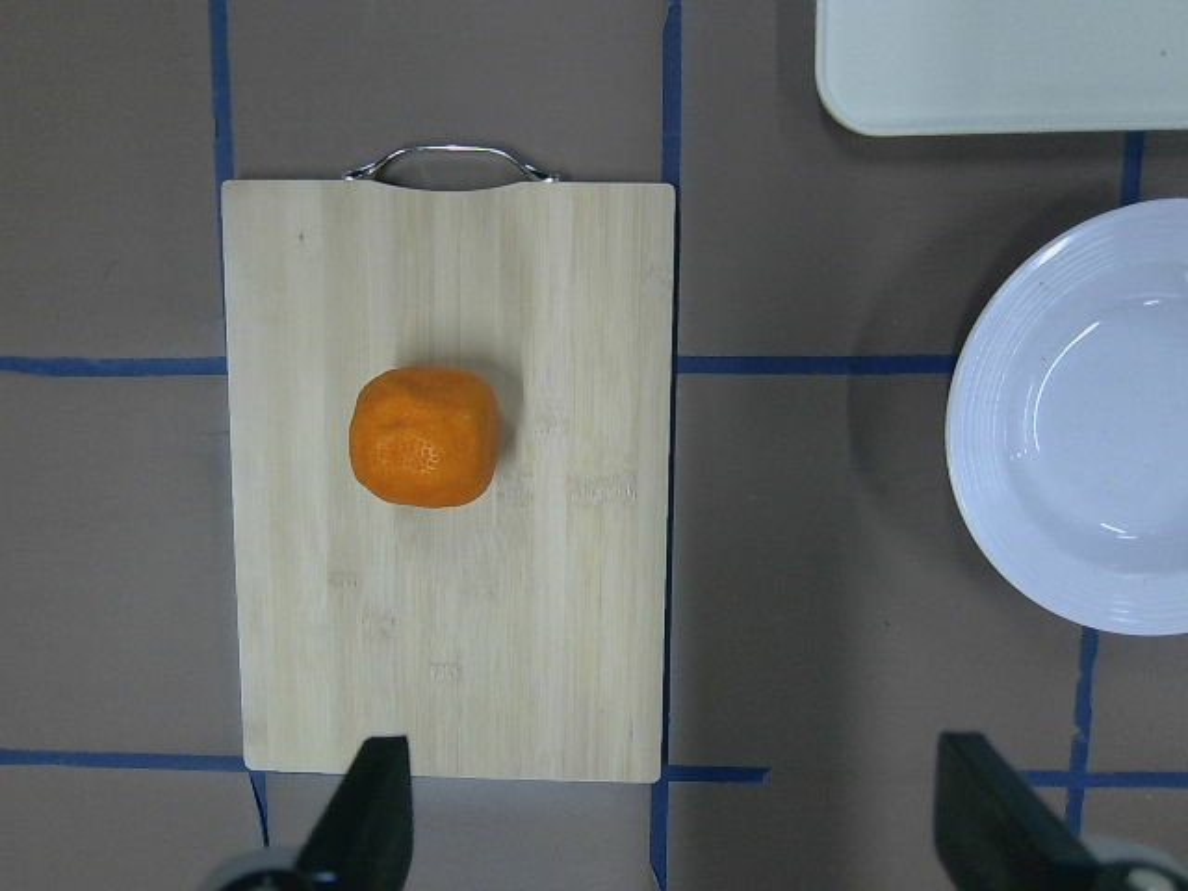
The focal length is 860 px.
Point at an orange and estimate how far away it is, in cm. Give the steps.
Pixel: (427, 437)
Edges: (349, 437), (500, 437)
Size in pixels = 500 - 349 = 151 px
Physical size ~ 7.4 cm
Depth = focal length * physical size / size in pixels = 860 * 7.4 / 151 = 42.1 cm
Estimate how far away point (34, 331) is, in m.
0.481
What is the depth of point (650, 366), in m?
0.462
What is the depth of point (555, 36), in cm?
44.8
